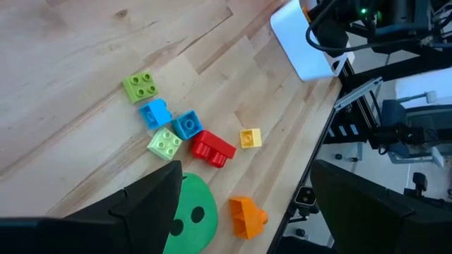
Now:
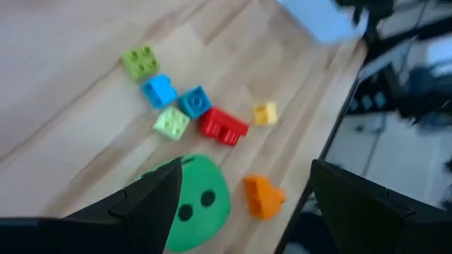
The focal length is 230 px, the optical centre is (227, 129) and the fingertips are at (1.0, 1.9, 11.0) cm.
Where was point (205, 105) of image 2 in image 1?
[197, 128]
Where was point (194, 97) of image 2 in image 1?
[187, 121]
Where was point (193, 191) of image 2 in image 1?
[185, 207]
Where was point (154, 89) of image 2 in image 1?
[151, 112]
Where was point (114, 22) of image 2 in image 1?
[117, 50]
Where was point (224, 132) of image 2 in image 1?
[213, 154]
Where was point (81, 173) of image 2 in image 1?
[75, 189]
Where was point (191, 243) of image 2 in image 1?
out of view
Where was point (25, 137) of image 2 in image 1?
[24, 153]
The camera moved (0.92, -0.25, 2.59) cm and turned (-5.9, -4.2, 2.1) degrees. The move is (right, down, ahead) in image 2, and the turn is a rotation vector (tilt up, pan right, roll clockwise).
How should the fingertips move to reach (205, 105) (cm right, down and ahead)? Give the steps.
Same point in image 1: (197, 128)
Lens distortion: small
Without the rotation = (197, 128) rotated by (5.9, 4.2, -2.1) degrees = (213, 105)
Parallax in x = 213 − 205 = 8 px, too small to triangulate
Estimated depth ≈ 30.4 cm
Right of the camera = (x − centre x) × depth ÷ focal length = (205 − 227) × 30.4 ÷ 230 = -2.9 cm
Down from the camera = (y − centre y) × depth ÷ focal length = (105 − 129) × 30.4 ÷ 230 = -3.2 cm
From the fingertips = (right, down, depth) − fingertips = (-2.9, -3.2, 30.4) − (1.0, 1.9, 11.0) = (-3.9, -5.1, 19.4) cm
Between the fingers? no
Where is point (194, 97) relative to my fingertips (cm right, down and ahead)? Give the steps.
Same point in image 1: (187, 121)
Lens distortion: small
Without the rotation = (187, 121) rotated by (5.9, 4.2, -2.1) degrees = (203, 98)
Parallax in x = 203 − 194 = 9 px, too small to triangulate
Estimated depth ≈ 29.4 cm
Right of the camera = (x − centre x) × depth ÷ focal length = (194 − 227) × 29.4 ÷ 230 = -4.2 cm
Down from the camera = (y − centre y) × depth ÷ focal length = (97 − 129) × 29.4 ÷ 230 = -4.1 cm
From the fingertips = (right, down, depth) − fingertips = (-4.2, -4.1, 29.4) − (1.0, 1.9, 11.0) = (-5.2, -6.0, 18.4) cm
Between the fingers? no
